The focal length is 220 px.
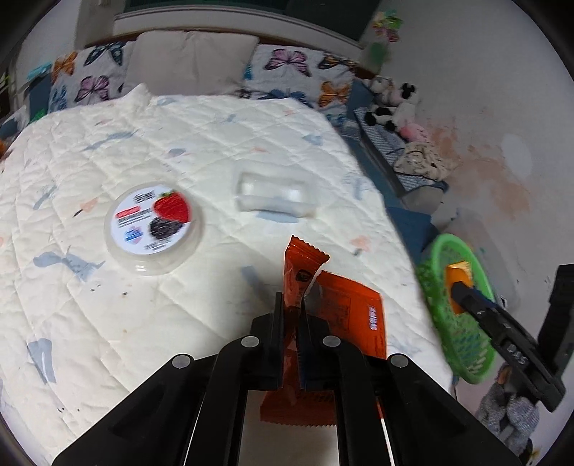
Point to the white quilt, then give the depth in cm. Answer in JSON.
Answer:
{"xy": [107, 323], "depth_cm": 11.9}

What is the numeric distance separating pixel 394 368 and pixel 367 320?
0.082 metres

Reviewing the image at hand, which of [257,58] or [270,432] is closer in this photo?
[270,432]

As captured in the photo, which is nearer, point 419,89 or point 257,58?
point 257,58

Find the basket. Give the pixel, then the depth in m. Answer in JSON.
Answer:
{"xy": [462, 341], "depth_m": 0.188}

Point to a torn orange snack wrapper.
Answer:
(300, 267)

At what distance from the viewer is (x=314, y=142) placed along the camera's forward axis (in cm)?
34.6

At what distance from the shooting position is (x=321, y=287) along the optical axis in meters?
0.147

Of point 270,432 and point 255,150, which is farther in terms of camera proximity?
point 255,150

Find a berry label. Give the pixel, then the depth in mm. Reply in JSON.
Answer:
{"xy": [154, 224], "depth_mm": 157}

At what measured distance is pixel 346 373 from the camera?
6.0 cm

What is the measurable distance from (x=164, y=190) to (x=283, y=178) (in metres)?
0.142

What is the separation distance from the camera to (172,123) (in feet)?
0.891

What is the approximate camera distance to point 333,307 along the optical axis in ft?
0.455

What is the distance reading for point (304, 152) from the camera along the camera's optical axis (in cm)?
31.9

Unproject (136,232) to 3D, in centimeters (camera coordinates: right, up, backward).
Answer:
(-12.0, 1.0, -14.8)

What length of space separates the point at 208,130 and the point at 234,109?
106mm

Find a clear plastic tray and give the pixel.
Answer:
[272,195]

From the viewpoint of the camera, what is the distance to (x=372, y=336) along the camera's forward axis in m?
0.132

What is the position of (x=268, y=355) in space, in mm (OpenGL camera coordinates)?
(-7, -42, -75)

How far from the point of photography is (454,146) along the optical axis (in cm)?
77.9

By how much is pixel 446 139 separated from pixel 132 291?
1296 millimetres
